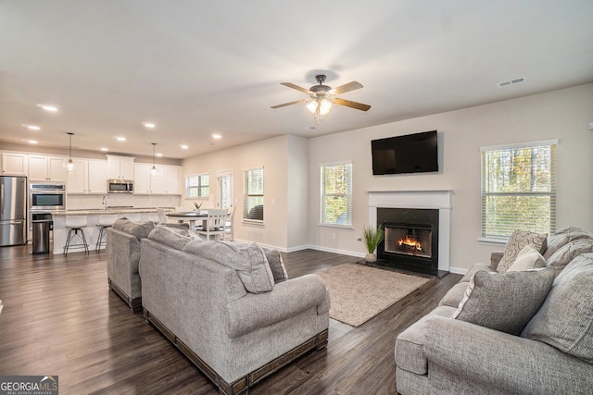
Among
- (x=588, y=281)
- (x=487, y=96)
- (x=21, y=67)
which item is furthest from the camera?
(x=487, y=96)

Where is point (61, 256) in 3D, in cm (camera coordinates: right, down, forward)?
(-502, 127, 591)

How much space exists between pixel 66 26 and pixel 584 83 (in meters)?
5.95

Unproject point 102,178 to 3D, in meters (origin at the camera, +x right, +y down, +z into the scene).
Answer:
(-6.18, -0.59, 8.80)

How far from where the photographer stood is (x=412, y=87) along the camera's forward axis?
375cm

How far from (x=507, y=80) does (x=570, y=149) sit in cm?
136

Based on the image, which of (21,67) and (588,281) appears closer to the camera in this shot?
(588,281)

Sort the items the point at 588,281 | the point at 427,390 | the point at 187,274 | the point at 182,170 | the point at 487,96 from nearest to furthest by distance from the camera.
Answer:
the point at 588,281 → the point at 427,390 → the point at 187,274 → the point at 487,96 → the point at 182,170

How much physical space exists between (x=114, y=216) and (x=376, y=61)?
6.77 m

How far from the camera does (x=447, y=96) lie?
410 centimetres

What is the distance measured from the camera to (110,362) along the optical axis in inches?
85.1

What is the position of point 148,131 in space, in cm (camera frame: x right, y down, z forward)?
(-337, -150, 631)

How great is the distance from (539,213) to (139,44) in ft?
18.1

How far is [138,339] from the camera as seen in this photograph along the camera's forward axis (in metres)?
2.51

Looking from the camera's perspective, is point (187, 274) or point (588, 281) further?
point (187, 274)

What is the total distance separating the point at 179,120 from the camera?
213 inches

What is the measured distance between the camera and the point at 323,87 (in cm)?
325

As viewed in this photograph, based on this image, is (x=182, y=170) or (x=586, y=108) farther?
(x=182, y=170)

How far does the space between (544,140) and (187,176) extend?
9.90m

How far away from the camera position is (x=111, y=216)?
21.9 ft

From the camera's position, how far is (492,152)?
14.5ft

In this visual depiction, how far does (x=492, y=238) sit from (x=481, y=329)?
3777mm

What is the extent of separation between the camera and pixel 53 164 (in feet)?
26.0
